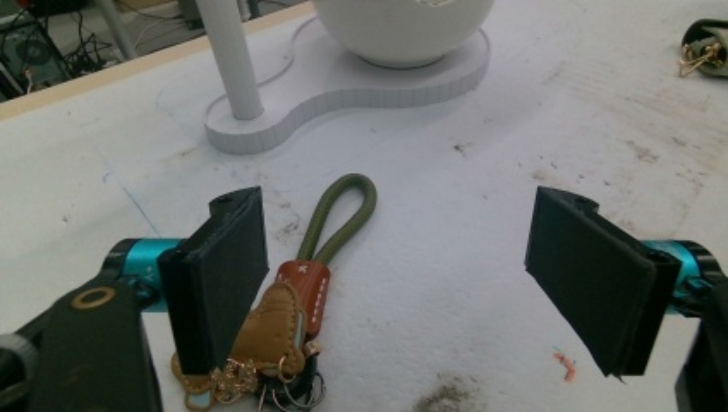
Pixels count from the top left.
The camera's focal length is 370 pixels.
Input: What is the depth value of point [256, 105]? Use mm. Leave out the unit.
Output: 240
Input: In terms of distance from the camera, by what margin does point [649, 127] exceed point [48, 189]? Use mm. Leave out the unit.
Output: 33
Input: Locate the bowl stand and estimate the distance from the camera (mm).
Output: [344, 84], 268 mm
